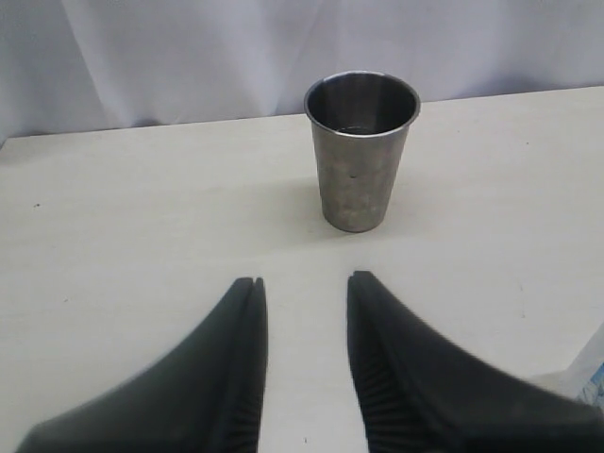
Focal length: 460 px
Taking depth into account, what's the distance between the point at (x=61, y=173) and the cup at (x=361, y=151)?
roughly 358 millimeters
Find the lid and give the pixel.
I can't spot any lid.
